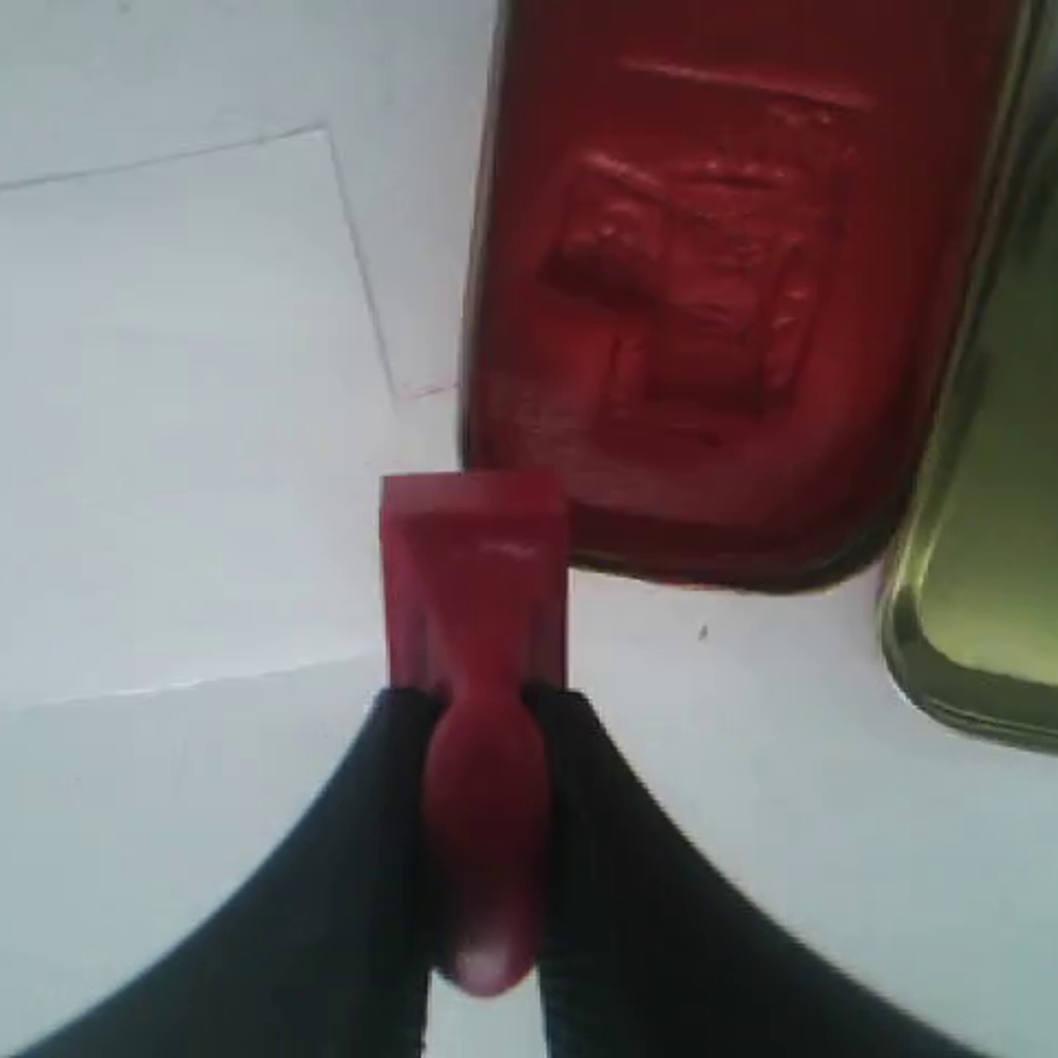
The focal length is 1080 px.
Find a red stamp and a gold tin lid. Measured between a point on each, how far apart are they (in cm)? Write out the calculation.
Red stamp: pixel (474, 583), depth ≈ 10.9 cm
Gold tin lid: pixel (1054, 441), depth ≈ 21.0 cm
Gap in the image plane ≈ 11.3 cm
Depth gap = 21.0 − 10.9 = 10.1 cm
Straight-line distance = √(gap in the image plane² + depth gap²) = √(11.3² + 10.1²) = 15.2 cm
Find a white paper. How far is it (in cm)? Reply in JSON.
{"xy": [76, 422], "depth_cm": 21.7}
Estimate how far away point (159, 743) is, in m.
0.243
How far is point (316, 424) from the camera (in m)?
0.215
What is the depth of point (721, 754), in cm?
23.5
